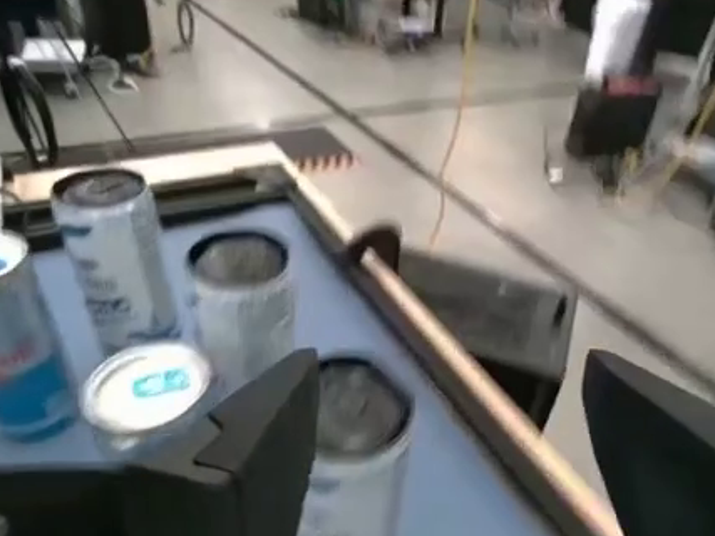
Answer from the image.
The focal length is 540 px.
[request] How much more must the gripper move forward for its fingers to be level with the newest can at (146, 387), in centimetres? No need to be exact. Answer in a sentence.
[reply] Projected onto the approach axis, the distance from the fingertips to the newest can at (146, 387) comes to 11 cm.
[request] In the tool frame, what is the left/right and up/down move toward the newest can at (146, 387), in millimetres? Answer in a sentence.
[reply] The in-plane displacement from the gripper axis to the newest can at (146, 387) amounts to 128 mm left and 72 mm down.
